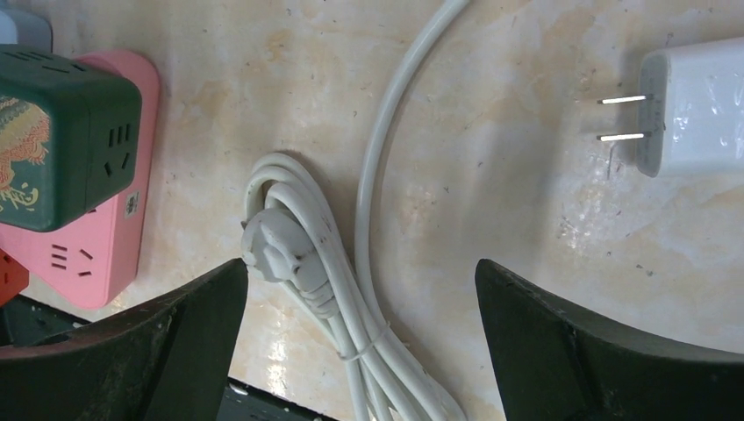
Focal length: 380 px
Query: If this shot were printed on clear film and looked at from the back, would the white plug located at column 277, row 246 appear on the left or right of the white two-prong charger located at column 693, row 104?
a) right
b) left
Result: a
Query: Sliding the white plug located at column 277, row 246 straight sideways in the image until it meets the white two-prong charger located at column 693, row 104, which direction would it travel: right or left?
a) left
b) right
Result: b
Query: Ranked by vertical place in the image, with rank 1 nearest the top edge, which of the white two-prong charger located at column 693, row 104 or the white plug located at column 277, row 246 has the lower-numbered rank?
a) the white plug
b) the white two-prong charger
Result: b
